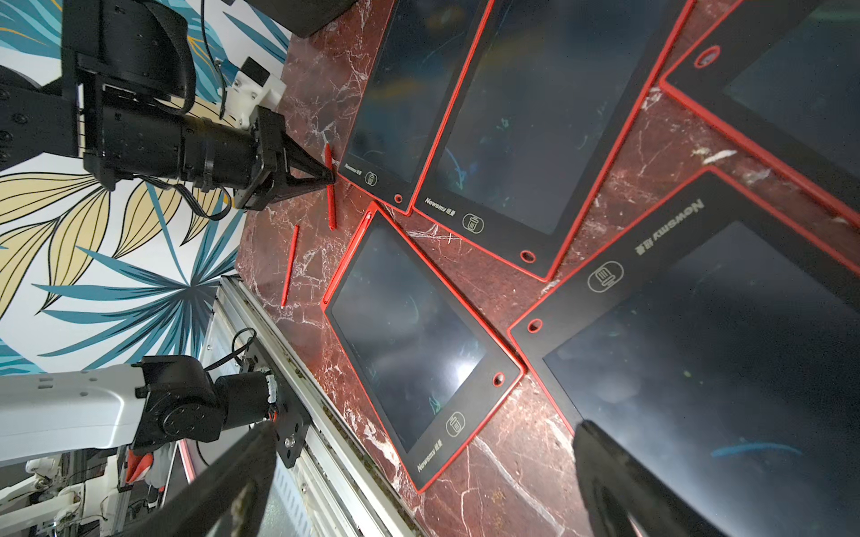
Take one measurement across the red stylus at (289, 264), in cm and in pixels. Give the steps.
Real span ≈ 11.5 cm
Endpoints: (283, 306), (296, 224)
Span in the image = √((296 - 283)² + (306 - 224)²) = 83 px
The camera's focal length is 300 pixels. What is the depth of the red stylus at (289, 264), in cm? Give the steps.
Distance from the camera = focal length · real span / span in the image = 300 · 11.5 / 83 = 41.6 cm
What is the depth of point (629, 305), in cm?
17.3
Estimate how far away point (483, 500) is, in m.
0.221
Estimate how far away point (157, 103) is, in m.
0.254
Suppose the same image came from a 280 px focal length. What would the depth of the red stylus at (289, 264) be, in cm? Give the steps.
Distance from the camera = focal length · real span / span in the image = 280 · 11.5 / 83 = 38.8 cm
